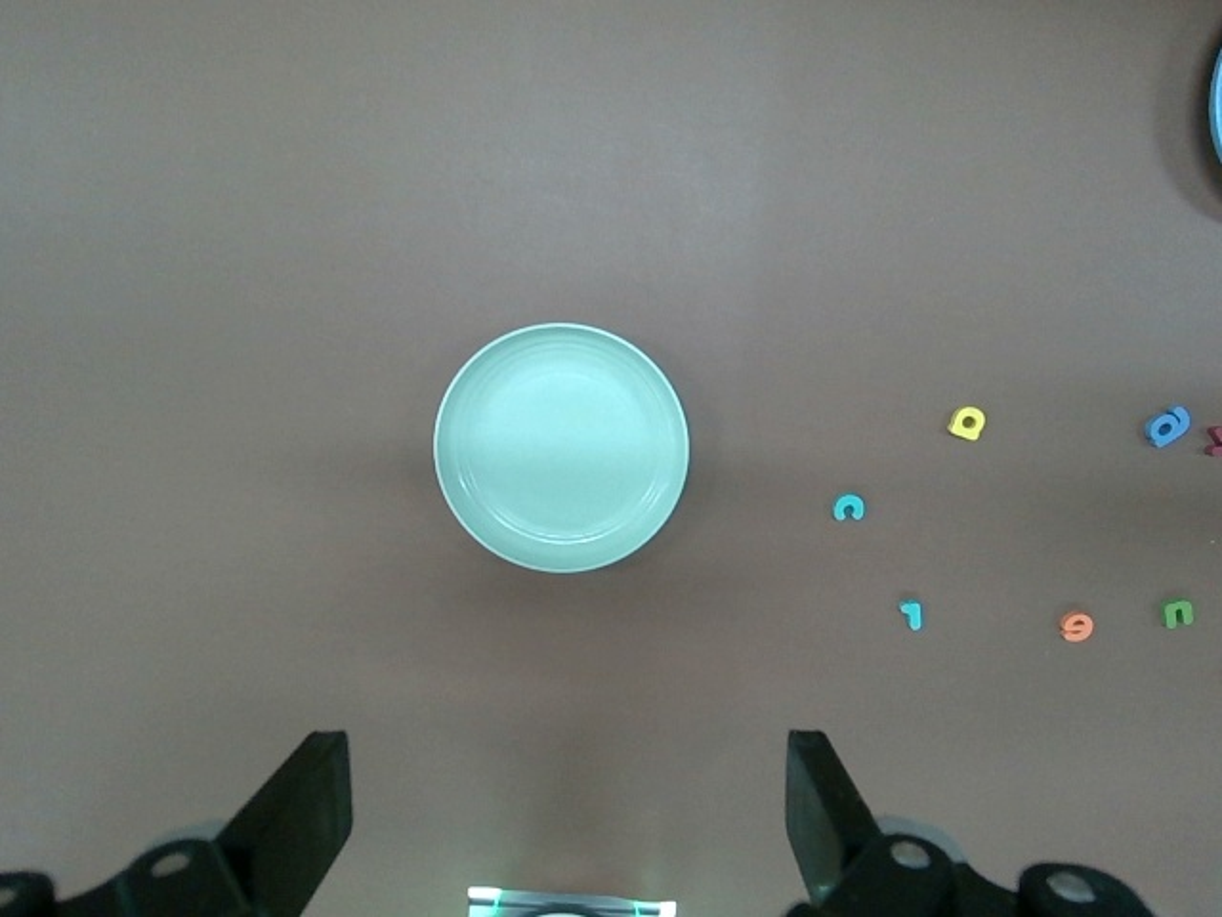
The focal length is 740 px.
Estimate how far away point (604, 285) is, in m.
0.575
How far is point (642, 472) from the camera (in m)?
0.599
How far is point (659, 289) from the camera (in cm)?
57.6
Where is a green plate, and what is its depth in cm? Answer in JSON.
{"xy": [562, 428], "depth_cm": 59.3}
